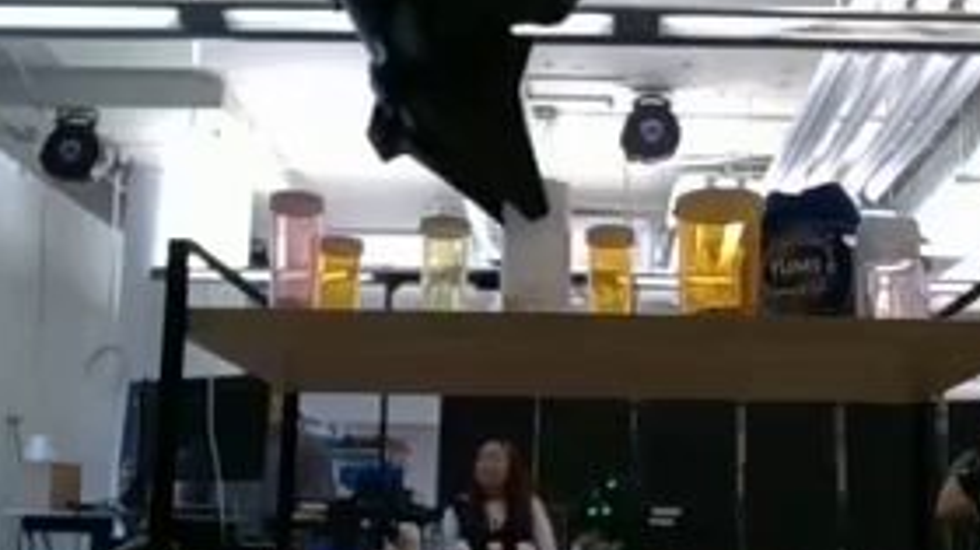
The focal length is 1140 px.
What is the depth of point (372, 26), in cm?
52.8
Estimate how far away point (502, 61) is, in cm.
51.0
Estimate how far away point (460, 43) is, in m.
0.502
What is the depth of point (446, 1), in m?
0.457
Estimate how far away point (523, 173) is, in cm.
53.7
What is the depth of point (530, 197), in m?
0.541
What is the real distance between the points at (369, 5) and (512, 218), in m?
0.118
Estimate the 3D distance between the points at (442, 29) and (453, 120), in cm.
6.5
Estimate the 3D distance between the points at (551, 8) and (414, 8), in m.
0.135
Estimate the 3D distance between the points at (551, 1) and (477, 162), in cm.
10.0
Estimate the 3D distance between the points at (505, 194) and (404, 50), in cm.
8.2
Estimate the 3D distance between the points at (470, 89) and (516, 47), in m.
0.031
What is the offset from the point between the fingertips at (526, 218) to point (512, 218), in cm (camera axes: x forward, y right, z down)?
1.1, -0.8, -0.2
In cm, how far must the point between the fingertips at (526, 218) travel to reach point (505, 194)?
2.6
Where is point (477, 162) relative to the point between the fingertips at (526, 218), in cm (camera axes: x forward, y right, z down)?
-3.2, -2.1, -2.0
